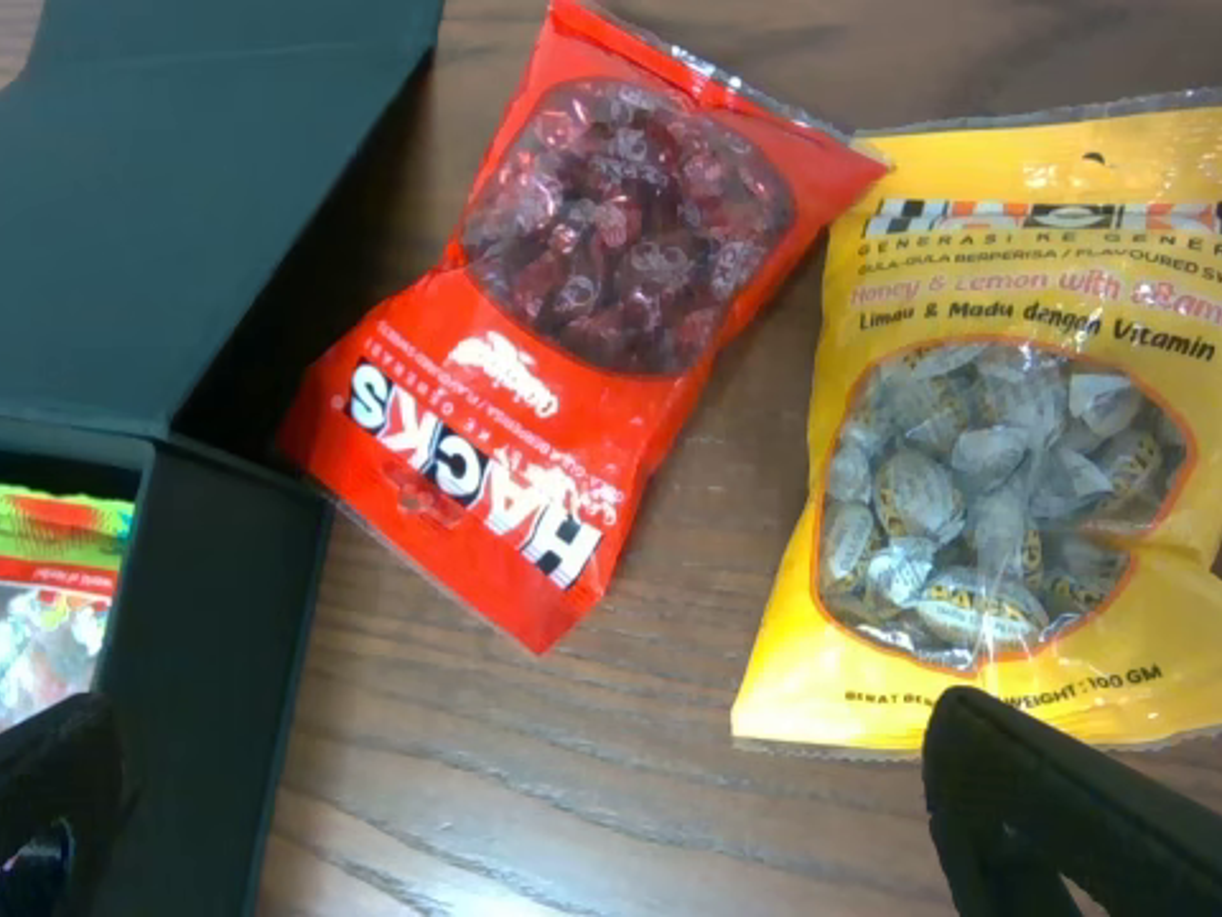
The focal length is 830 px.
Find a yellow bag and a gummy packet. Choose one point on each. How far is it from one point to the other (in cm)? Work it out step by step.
Yellow bag: pixel (1083, 263), depth ≈ 18.6 cm
Gummy packet: pixel (487, 416), depth ≈ 22.4 cm
Gap in the image plane ≈ 14.1 cm
Depth gap = 22.4 − 18.6 = 3.8 cm
Distance = √(gap in the image plane² + depth gap²) = √(14.1² + 3.8²) = 14.6 cm
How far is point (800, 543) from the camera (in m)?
0.198
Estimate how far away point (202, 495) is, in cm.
21.1
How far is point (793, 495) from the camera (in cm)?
22.4
